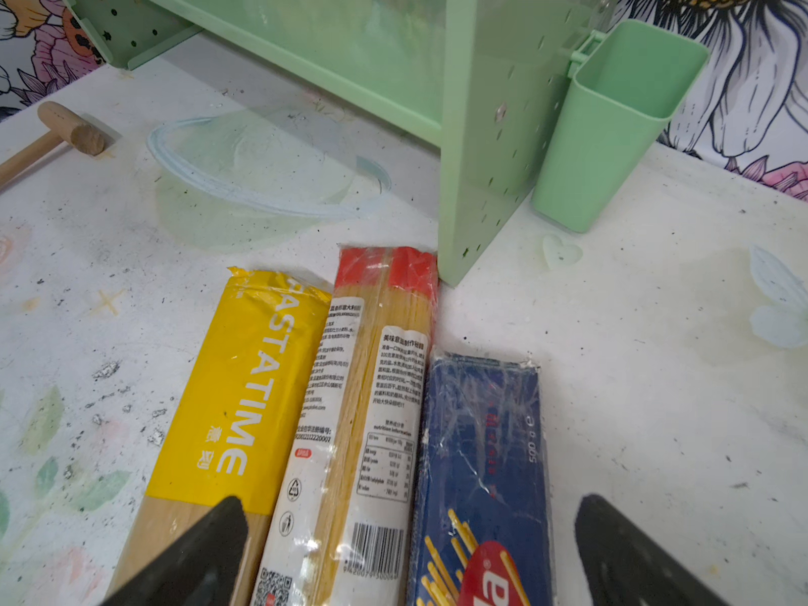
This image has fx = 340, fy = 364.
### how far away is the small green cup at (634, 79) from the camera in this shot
From the lens, the small green cup is about 24.8 cm away.

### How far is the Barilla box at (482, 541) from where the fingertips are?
Measured from the fingertips, the Barilla box is 8.9 cm away.

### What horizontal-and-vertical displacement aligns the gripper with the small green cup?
Getting the TCP in line with the small green cup takes 16.7 cm right and 12.3 cm up.

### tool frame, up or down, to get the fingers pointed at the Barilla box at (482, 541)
In the gripper frame, the vertical direction toward the Barilla box at (482, 541) is down.

